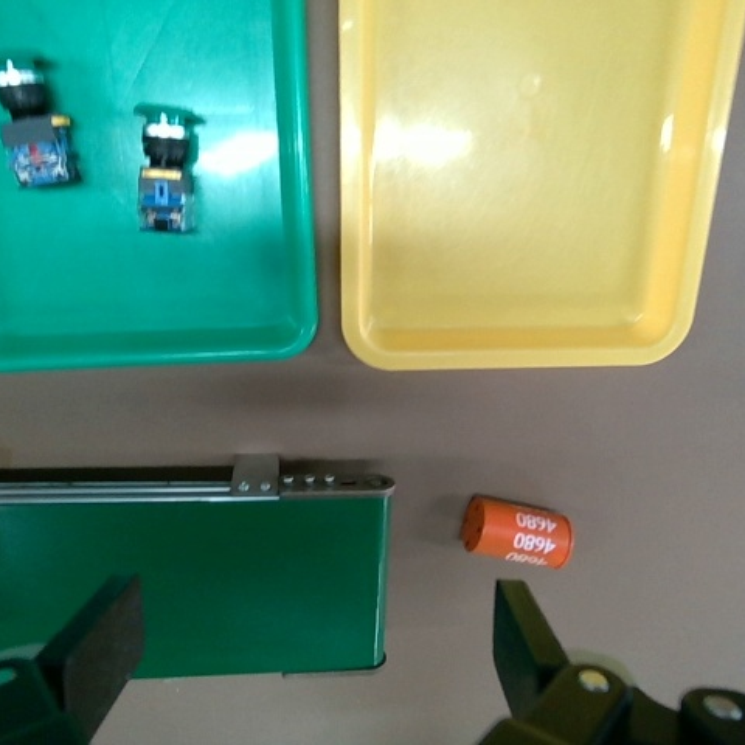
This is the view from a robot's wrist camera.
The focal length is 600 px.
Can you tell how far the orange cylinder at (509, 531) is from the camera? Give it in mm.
485 mm.
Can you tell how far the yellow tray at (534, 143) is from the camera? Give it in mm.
428 mm.
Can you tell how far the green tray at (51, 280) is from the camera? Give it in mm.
425 mm.
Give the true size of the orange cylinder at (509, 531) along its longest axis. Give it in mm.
90 mm.
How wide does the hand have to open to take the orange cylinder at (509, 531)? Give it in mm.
47 mm.
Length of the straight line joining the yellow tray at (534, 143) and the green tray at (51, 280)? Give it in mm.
358 mm.
